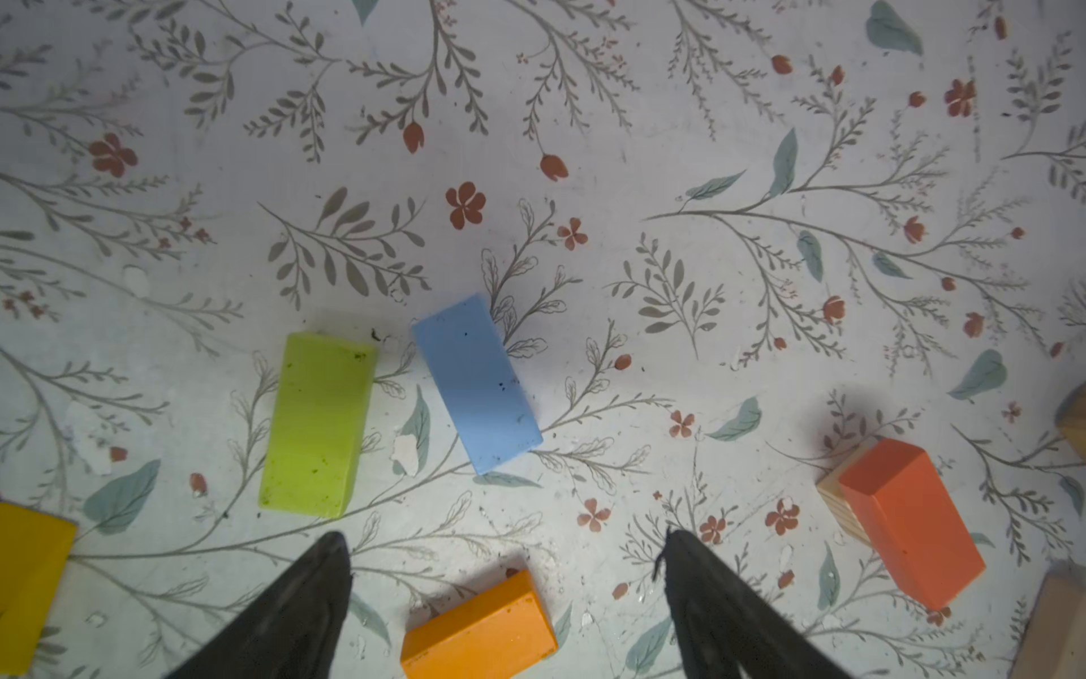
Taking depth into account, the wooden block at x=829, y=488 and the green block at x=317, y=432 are 22.3 cm apart.
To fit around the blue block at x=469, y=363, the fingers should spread 2.8 cm.
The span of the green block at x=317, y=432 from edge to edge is 3.2 cm.
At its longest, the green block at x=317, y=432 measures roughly 6.2 cm.
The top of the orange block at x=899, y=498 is 3.1 cm above the table.
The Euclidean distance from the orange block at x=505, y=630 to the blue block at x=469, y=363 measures 10.3 cm.
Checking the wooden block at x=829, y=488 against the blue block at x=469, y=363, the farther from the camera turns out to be the wooden block.
